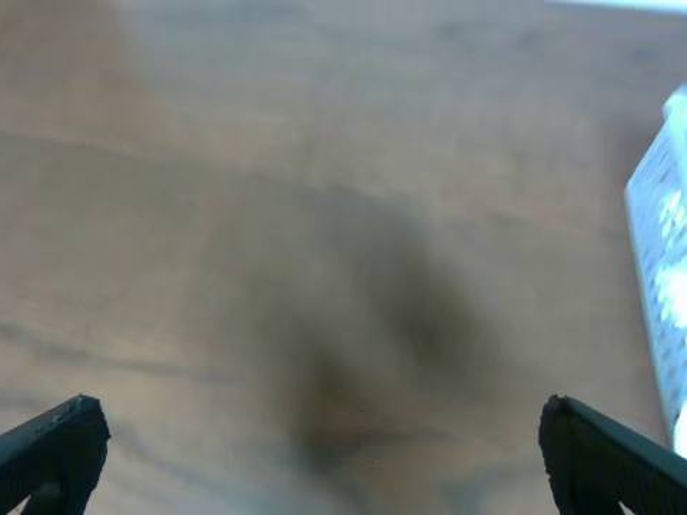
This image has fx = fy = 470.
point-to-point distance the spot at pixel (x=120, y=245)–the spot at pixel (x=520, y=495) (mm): 341
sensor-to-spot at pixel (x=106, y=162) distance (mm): 425
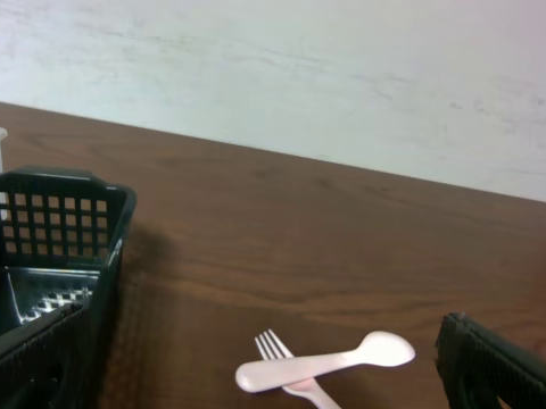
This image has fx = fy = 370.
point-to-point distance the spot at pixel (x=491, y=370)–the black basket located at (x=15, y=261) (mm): 350
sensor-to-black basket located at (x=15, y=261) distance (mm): 305
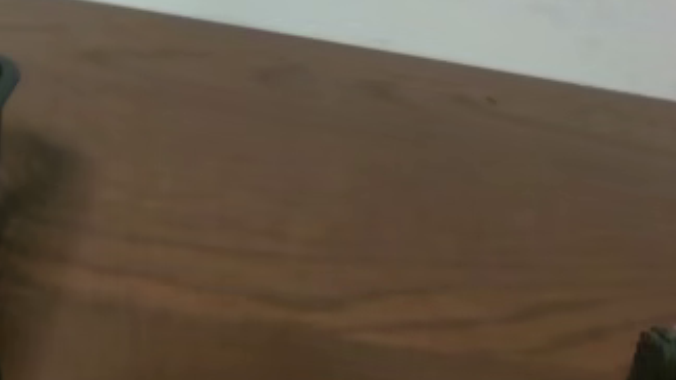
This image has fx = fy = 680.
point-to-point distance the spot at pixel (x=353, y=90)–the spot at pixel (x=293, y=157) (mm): 117
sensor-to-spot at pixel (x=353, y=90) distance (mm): 542
